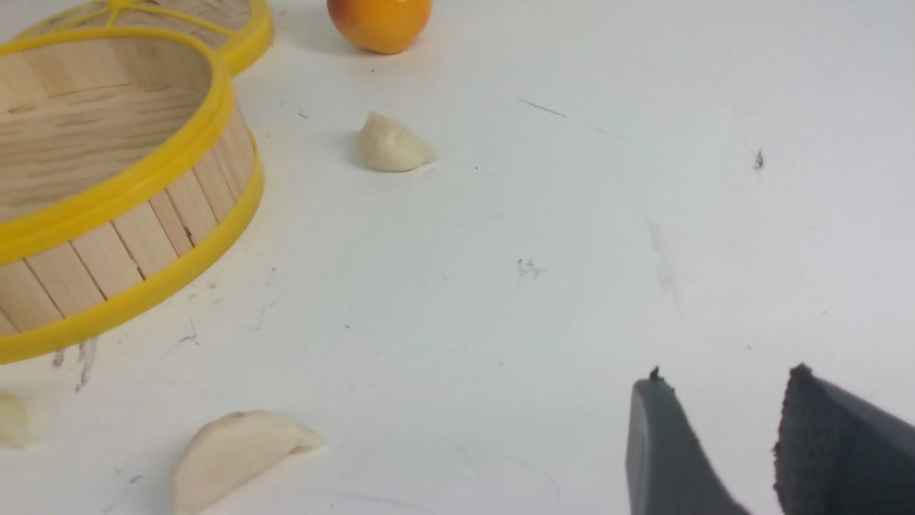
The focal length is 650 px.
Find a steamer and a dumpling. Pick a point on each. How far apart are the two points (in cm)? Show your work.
Steamer: at (143, 237), depth ≈ 30.2 cm
Dumpling: at (391, 144), depth ≈ 37.7 cm
Gap across the image ≈ 12.0 cm
Depth gap = 37.7 − 30.2 = 7.5 cm
Total distance = √(gap across the image² + depth gap²) = √(12.0² + 7.5²) = 14.2 cm
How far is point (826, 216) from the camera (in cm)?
32.3
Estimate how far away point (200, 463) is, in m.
0.23
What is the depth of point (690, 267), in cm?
30.6
